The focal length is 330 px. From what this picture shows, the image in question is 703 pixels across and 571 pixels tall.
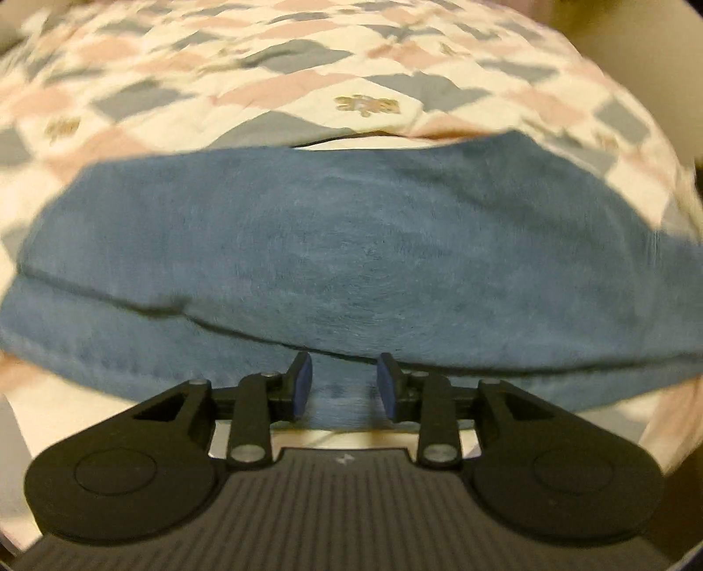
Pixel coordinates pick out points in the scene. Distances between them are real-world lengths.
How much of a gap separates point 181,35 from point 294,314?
73.8 centimetres

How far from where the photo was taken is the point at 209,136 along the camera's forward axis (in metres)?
0.34

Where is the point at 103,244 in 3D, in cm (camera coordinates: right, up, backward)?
(-22.0, 3.3, -23.8)

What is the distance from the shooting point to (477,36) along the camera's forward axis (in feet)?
2.04

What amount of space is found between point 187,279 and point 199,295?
0.061ft

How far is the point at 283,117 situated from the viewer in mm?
352

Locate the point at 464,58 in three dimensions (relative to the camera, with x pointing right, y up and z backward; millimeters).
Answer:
(230, 436, -505)

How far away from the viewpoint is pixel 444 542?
0.123 feet

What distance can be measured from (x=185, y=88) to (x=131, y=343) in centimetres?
40.9

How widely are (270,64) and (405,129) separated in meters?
0.28

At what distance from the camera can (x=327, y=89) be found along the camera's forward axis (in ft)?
1.25

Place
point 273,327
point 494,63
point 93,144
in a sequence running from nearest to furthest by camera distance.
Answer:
point 273,327, point 93,144, point 494,63

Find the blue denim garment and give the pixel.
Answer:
(352, 246)

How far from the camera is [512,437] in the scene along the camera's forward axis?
6.2 centimetres

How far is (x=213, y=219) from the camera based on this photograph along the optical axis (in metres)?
0.25

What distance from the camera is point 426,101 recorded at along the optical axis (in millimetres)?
397

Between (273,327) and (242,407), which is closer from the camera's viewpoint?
(242,407)

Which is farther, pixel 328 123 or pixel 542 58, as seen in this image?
pixel 542 58
